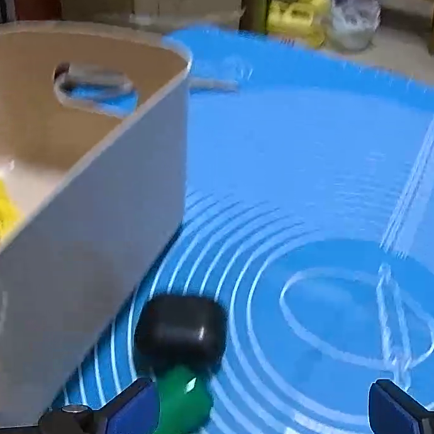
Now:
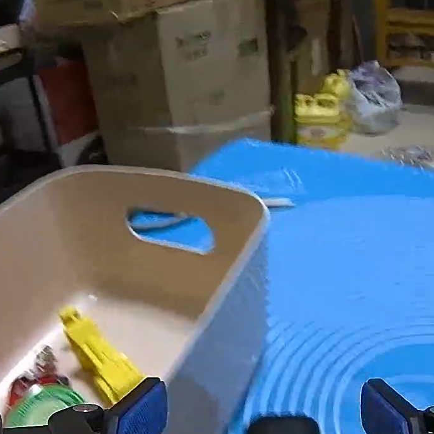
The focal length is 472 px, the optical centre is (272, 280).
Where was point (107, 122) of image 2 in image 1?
[69, 10]
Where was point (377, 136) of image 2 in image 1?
[350, 54]
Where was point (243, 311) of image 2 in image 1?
[150, 167]
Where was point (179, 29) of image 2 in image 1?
out of view
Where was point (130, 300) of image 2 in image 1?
[51, 170]
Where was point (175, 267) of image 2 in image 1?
[97, 133]
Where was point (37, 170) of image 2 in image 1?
out of view
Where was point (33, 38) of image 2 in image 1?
out of view
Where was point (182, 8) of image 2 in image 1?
out of view
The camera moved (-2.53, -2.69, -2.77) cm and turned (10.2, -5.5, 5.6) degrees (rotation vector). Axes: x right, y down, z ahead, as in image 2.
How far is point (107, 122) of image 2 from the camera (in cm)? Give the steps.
Same point in image 1: (69, 10)
Lens distortion: too large to triangulate
Depth by eye ≈ 100.9 cm
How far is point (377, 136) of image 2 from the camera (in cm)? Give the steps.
Same point in image 1: (350, 54)
Lens distortion: too large to triangulate
Depth by eye ≈ 168.5 cm
